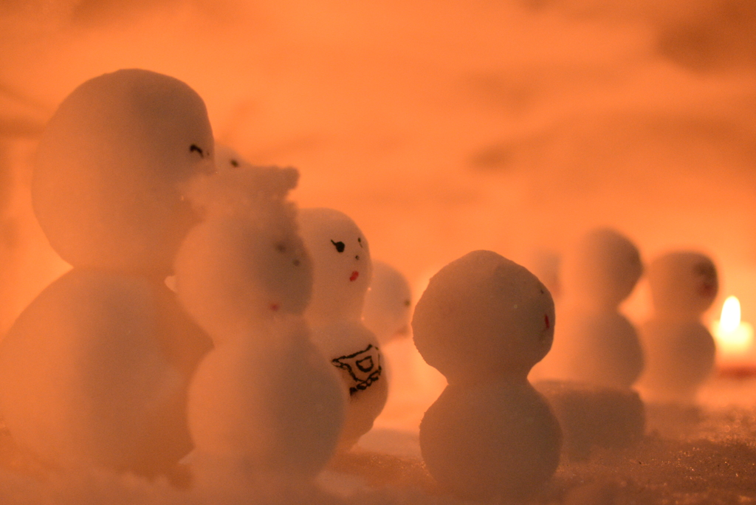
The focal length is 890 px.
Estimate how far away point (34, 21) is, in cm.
59.3
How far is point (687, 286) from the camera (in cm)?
84.3
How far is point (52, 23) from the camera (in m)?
0.604
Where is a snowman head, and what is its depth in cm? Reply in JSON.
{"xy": [121, 170], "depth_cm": 47.8}
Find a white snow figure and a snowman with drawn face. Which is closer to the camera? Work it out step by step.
White snow figure: at (255, 334), depth ≈ 46.1 cm
Snowman with drawn face: at (343, 314), depth ≈ 60.8 cm
Comparison: 46.1 < 60.8
Closer to the camera: white snow figure
